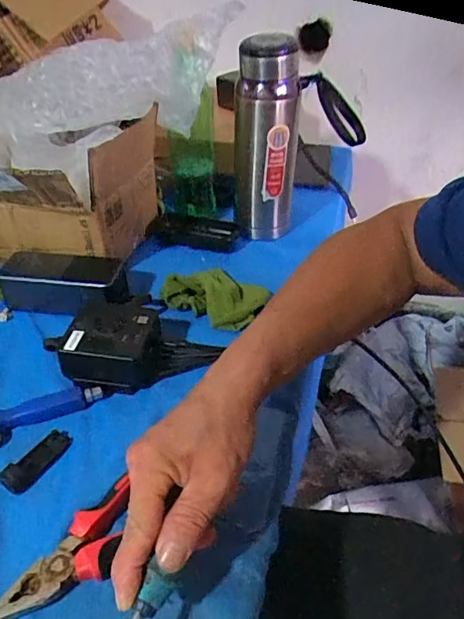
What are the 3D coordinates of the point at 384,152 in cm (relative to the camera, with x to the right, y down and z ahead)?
(27.4, -28.1, 88.1)

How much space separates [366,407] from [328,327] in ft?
2.454

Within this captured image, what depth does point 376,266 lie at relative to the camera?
39.5cm

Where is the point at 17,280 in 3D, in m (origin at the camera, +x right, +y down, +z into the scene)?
(-0.226, -0.030, 0.518)

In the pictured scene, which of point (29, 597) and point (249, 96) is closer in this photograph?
point (29, 597)

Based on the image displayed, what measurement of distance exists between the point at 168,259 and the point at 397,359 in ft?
2.220

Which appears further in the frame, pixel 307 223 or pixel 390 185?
pixel 390 185

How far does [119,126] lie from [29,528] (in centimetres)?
42.1

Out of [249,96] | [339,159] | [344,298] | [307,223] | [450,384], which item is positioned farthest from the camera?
[450,384]

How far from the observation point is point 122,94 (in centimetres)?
56.4

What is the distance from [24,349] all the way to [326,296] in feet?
0.997

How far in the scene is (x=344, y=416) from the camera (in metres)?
1.058

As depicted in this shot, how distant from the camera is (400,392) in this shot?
1.060 m

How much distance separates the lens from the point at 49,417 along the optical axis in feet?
1.417

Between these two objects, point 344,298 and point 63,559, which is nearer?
point 63,559

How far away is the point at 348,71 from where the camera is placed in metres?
0.851

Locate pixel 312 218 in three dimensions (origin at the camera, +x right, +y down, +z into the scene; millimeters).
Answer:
(114, -129, 696)

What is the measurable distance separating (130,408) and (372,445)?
75.0cm

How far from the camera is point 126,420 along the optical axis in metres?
0.433

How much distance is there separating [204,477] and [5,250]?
0.421 meters

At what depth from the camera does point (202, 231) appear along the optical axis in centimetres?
65.4

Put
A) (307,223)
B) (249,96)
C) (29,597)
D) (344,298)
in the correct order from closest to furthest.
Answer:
(29,597) < (344,298) < (249,96) < (307,223)

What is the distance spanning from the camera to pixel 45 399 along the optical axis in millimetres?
433
